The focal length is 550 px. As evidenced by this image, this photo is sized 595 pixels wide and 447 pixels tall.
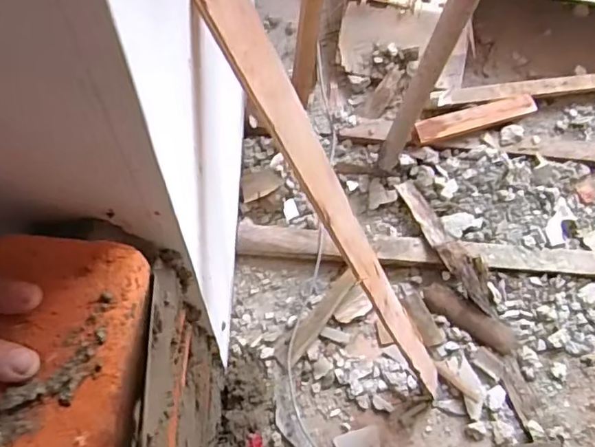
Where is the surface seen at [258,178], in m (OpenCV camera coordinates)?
(-0.088, -0.102, 1.244)

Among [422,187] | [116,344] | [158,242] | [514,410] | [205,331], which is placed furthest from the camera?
[422,187]

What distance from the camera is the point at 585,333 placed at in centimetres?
120.1

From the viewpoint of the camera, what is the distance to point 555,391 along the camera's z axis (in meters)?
1.162

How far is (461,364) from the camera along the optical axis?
1164mm

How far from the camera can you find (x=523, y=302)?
1.220 m

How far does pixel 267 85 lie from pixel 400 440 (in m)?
0.896

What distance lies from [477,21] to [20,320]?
1.515 m

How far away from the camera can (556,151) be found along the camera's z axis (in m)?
1.360

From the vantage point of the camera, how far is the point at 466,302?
1197 mm

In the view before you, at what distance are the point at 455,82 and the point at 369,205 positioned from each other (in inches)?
16.02

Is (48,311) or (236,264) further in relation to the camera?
(236,264)

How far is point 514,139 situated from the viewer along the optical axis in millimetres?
1360

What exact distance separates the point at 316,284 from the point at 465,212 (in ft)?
1.259

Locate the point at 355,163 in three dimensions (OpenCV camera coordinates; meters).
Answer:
(0.143, -0.148, 1.345)

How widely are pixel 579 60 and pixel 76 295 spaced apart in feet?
5.332

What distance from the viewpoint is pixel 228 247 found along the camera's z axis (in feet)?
3.780

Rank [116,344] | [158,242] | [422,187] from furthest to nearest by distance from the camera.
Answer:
[422,187] > [158,242] > [116,344]

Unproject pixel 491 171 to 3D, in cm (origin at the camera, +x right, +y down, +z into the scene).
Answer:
(46.2, -12.4, 130.4)

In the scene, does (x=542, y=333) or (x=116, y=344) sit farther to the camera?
(x=542, y=333)

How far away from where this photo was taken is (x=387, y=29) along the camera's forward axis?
1.414m

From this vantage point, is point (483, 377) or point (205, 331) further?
point (483, 377)

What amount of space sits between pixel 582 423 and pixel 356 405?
18.61 inches
